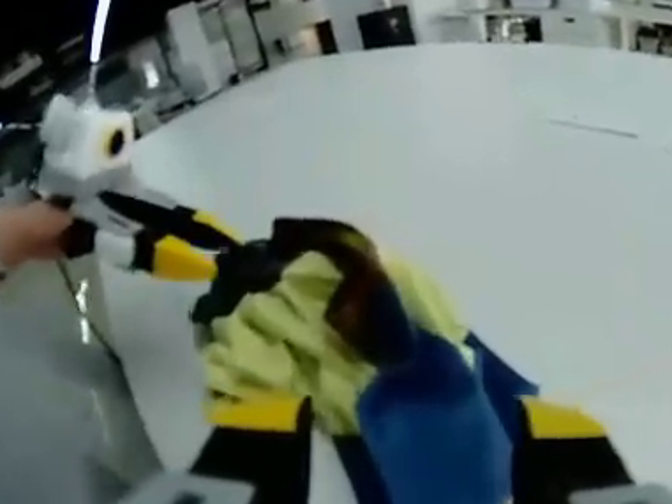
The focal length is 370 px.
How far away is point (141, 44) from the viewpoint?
15.549ft

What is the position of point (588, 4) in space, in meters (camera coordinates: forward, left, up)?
(1.465, -1.445, 1.507)

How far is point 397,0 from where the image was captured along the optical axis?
233.0cm

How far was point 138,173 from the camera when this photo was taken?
0.91 meters

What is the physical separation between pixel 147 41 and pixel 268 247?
6389mm

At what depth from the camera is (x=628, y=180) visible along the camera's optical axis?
280 mm

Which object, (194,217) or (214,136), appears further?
(214,136)

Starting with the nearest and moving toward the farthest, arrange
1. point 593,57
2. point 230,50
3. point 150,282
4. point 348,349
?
point 348,349 < point 150,282 < point 593,57 < point 230,50

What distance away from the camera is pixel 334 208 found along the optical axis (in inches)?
15.98

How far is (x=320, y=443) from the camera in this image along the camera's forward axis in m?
0.20

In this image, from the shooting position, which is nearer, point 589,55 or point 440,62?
point 589,55

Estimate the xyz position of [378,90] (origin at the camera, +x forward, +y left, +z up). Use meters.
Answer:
(0.772, -0.086, 0.361)

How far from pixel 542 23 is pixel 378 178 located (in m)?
2.23

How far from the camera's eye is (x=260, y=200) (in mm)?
489

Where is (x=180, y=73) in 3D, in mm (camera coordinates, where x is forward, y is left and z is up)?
(5224, 2686, 2831)

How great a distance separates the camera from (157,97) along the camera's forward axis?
4883 mm

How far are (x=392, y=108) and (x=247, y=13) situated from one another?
6519 millimetres

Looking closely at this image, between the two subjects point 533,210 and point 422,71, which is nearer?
point 533,210

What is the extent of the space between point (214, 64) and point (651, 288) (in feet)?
21.68

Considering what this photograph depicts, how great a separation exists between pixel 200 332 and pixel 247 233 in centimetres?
14.5

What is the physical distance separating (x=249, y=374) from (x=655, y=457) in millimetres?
234

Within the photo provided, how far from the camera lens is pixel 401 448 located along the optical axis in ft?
0.45

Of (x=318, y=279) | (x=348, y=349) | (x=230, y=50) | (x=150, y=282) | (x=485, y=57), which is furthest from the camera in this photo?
(x=230, y=50)
